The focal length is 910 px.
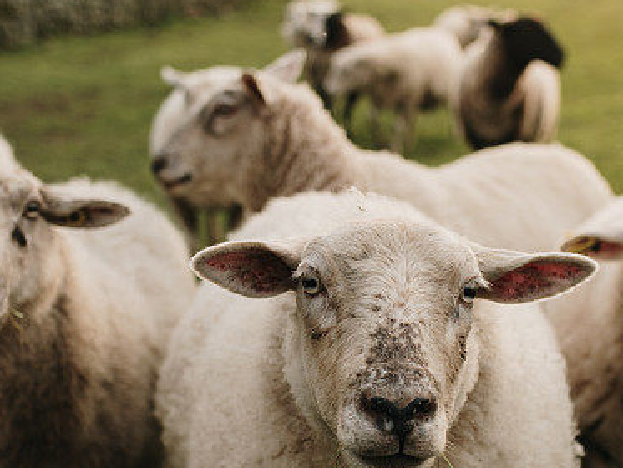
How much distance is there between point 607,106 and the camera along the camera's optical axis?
13.0 m

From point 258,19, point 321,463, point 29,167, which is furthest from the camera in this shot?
point 258,19

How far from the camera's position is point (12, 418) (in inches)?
132

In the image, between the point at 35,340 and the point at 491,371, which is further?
the point at 35,340

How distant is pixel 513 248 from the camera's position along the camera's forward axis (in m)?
4.43

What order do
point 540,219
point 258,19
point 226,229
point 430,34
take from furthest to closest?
1. point 258,19
2. point 430,34
3. point 226,229
4. point 540,219

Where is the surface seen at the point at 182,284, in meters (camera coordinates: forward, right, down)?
(4.49, -0.63, 0.25)

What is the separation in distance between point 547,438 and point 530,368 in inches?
9.6

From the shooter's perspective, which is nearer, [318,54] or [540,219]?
[540,219]

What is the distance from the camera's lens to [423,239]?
2.45 meters

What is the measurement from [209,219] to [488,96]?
331 centimetres

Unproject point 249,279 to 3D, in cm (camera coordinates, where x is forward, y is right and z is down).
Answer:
(262, -18, 13)

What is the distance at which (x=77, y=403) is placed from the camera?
3510 millimetres

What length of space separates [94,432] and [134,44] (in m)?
16.9

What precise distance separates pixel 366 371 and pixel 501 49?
7.09 metres

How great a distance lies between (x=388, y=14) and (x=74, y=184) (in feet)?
64.8

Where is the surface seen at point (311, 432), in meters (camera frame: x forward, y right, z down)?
(2.69, 0.00, 0.59)

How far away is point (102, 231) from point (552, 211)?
2.37 m

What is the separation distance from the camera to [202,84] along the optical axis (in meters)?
5.29

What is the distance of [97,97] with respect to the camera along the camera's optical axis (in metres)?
14.3

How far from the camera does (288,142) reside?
16.4ft

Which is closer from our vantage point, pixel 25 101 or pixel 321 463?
pixel 321 463

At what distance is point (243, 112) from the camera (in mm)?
5028
